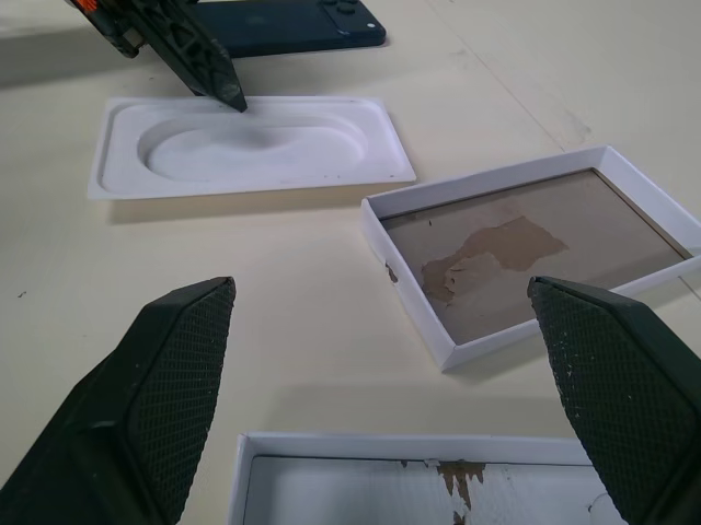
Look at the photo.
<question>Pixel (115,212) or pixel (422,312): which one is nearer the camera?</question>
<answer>Pixel (422,312).</answer>
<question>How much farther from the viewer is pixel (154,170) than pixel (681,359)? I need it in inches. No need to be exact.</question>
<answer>8 in.</answer>
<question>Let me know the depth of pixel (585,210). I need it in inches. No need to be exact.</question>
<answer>11 in.</answer>
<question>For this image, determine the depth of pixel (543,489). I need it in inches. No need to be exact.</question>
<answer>7 in.</answer>
